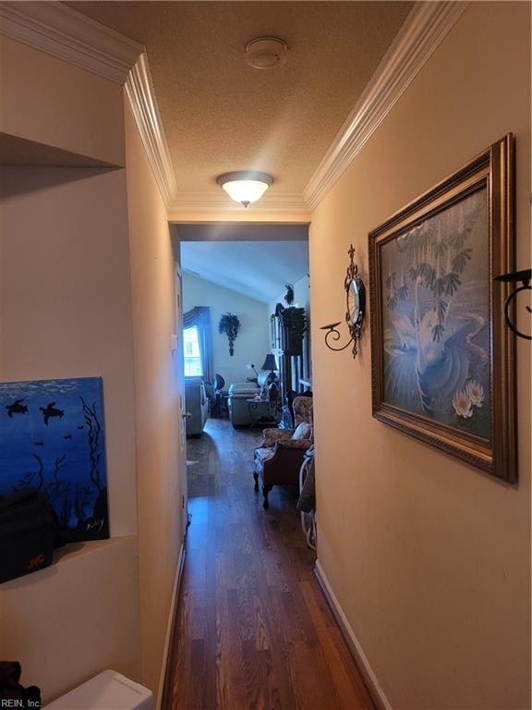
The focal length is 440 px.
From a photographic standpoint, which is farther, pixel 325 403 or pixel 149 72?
pixel 325 403

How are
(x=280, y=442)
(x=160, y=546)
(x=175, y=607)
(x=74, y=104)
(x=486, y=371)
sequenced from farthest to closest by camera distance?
(x=280, y=442), (x=175, y=607), (x=160, y=546), (x=74, y=104), (x=486, y=371)

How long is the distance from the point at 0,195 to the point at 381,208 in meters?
1.25

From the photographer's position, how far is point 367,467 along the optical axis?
6.18ft

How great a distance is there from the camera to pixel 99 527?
1.35m

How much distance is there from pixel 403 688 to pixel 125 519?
3.83 feet

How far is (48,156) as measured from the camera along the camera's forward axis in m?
1.24

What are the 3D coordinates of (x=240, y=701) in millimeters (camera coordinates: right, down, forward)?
(-110, 1501, 1912)

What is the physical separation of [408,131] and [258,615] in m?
2.49

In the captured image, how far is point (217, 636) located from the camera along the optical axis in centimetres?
232

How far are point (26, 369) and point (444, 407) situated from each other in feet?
3.92

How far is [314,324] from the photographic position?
2.84m

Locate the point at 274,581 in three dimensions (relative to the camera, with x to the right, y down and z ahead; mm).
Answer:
(56, 1452, 2822)

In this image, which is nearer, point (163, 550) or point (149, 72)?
point (149, 72)

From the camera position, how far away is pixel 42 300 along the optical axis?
1.29 m

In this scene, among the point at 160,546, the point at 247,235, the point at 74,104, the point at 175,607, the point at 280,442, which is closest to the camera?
the point at 74,104

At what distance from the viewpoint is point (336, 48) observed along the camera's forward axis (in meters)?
1.31

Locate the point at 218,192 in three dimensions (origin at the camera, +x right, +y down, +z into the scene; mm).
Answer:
(-283, -965, 2625)

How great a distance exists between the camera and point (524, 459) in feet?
2.97

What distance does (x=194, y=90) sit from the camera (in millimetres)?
1507

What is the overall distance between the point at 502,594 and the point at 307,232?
8.01 ft

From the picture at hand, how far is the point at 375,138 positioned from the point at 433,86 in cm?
45

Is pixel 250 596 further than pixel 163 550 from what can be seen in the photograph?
Yes
